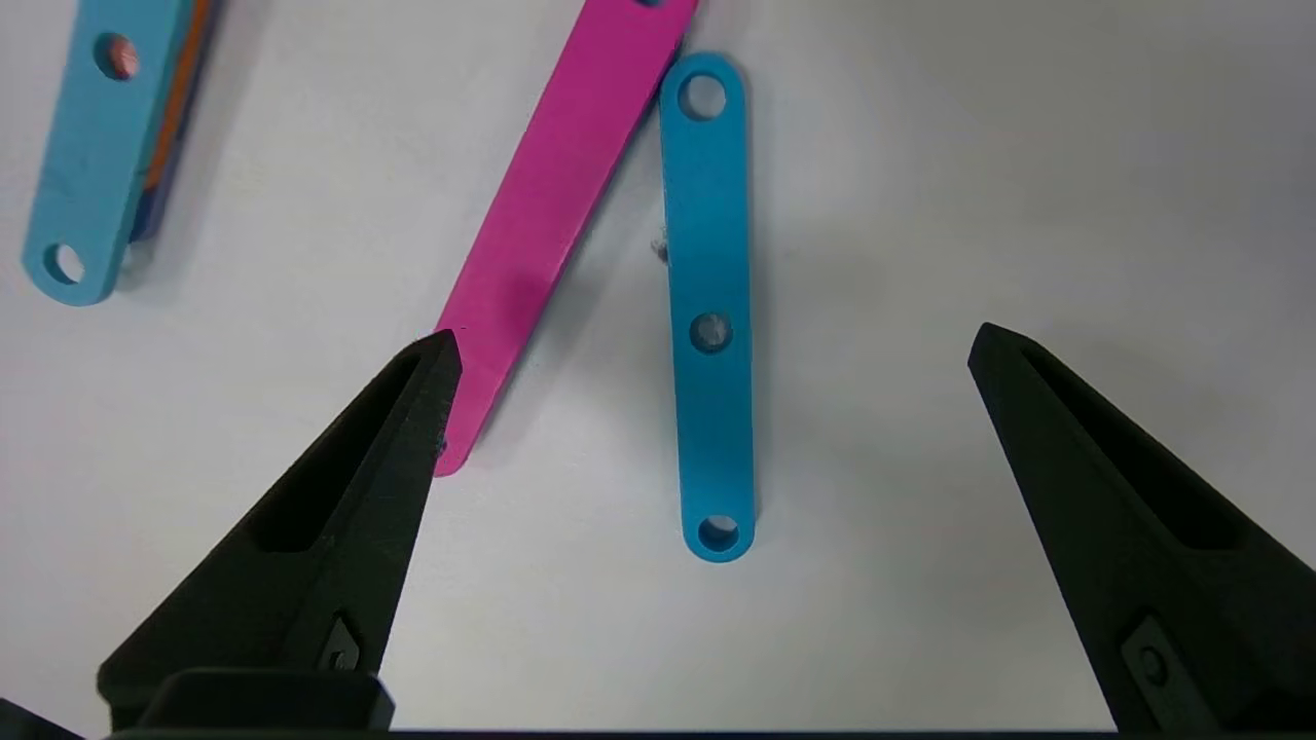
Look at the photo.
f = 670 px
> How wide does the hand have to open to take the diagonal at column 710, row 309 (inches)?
0.7 in
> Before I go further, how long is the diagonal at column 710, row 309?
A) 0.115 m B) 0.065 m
A) 0.115 m
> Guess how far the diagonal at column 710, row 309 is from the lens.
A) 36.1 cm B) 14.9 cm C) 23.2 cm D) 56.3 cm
B) 14.9 cm
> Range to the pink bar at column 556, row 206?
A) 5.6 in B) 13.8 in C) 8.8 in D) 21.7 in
A) 5.6 in
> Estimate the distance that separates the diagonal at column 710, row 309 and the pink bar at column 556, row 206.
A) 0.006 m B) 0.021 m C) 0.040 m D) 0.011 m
C) 0.040 m
